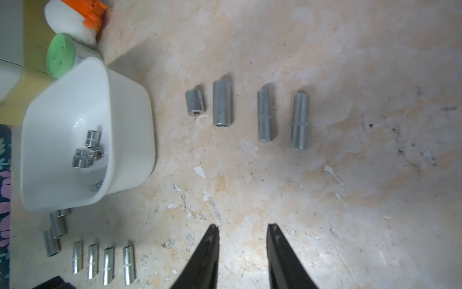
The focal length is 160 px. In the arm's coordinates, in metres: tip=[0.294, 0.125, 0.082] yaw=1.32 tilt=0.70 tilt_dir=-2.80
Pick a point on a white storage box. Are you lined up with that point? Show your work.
White storage box: at (134, 140)
Going straight down, the gripper lands at: (269, 203)
Error right in the image ~ -0.153 m
Error up in the image ~ 0.061 m
Image right, in the arm's axes = (cos(yaw), sin(yaw)) = (cos(1.32), sin(1.32)) = (0.248, 0.969)
Image up, in the arm's axes = (-sin(yaw), cos(yaw)) = (-0.969, 0.248)
Move = error right * image right + error up * image up = -0.153 * (0.248, 0.969) + 0.061 * (-0.969, 0.248) = (-0.097, -0.133) m
Target = tip + move = (0.294, 0.125) + (-0.097, -0.133) = (0.197, -0.008) m
Distance to move = sqrt((-0.097)**2 + (-0.133)**2) = 0.165 m
Lined up (within 0.02 m)? 0.165 >= 0.02, so no
